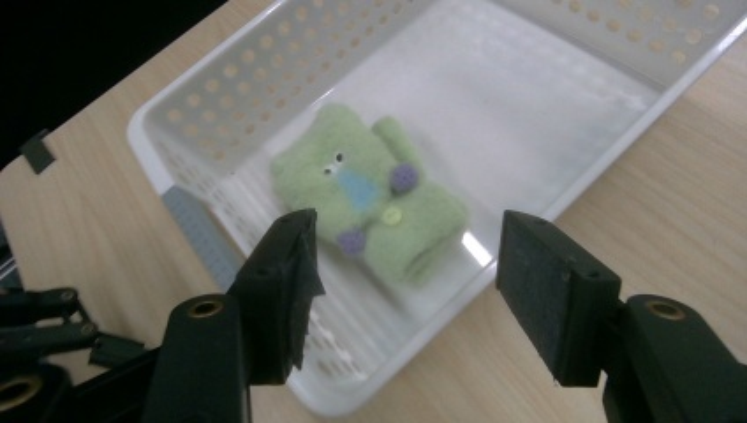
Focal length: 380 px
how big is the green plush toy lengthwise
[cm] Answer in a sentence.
I'd guess 11.1 centimeters.
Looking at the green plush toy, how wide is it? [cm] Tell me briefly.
Best guess: 7.5 centimeters.
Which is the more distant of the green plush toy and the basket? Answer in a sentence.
The basket is further.
